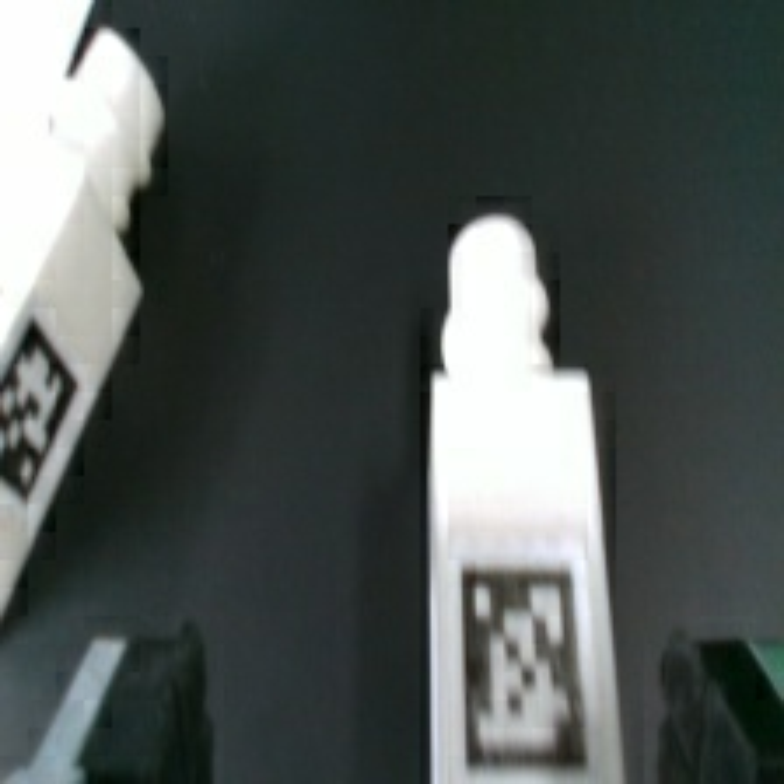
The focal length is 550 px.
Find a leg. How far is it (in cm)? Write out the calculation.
Position in the image: (516, 491)
Edges: (430, 500), (598, 498)
Apparent span = sqrt((598 - 430)^2 + (500 - 498)^2) = 168 px
Physical span: about 3.1 cm
Distance from the camera = focal length * physical span / apparent span = 550 * 3.1 / 168 = 10.1 cm
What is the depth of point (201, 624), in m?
0.127
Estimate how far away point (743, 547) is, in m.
0.129
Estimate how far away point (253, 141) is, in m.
0.163
